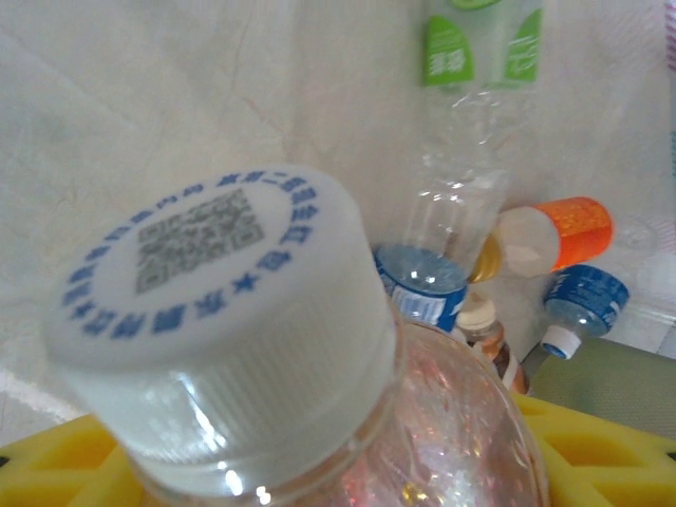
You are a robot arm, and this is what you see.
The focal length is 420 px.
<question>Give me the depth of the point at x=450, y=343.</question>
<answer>0.071 metres</answer>
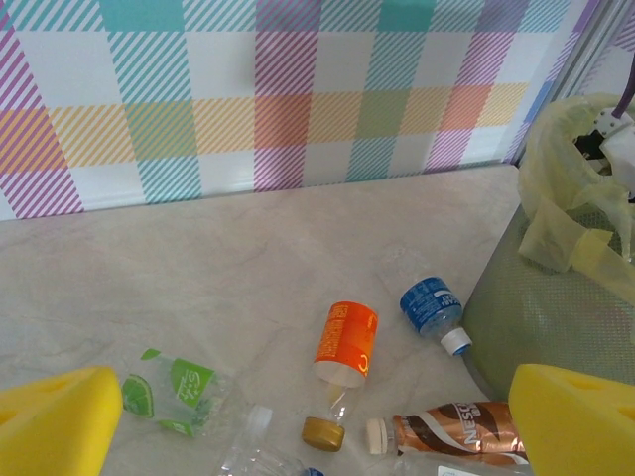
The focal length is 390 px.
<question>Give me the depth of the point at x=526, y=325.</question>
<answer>0.370 metres</answer>
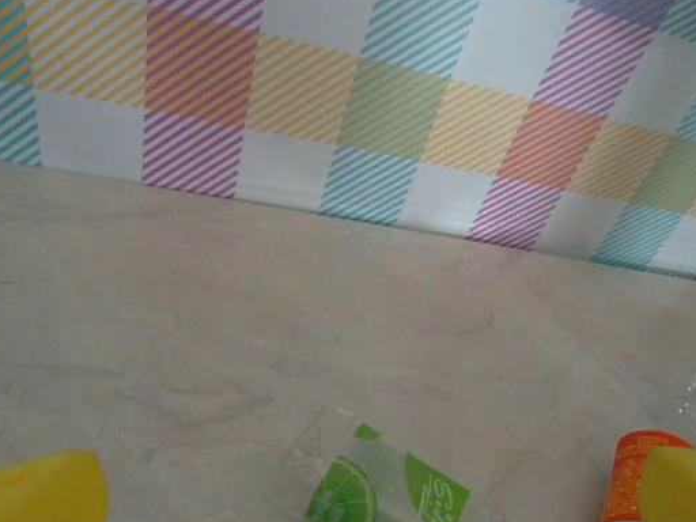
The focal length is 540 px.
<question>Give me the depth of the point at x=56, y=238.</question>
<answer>0.437 metres</answer>
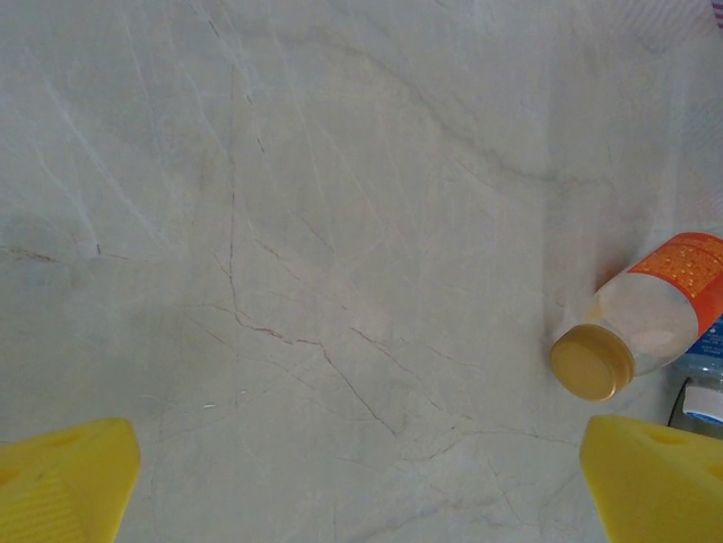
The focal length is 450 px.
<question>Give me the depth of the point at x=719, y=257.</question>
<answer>0.281 metres</answer>
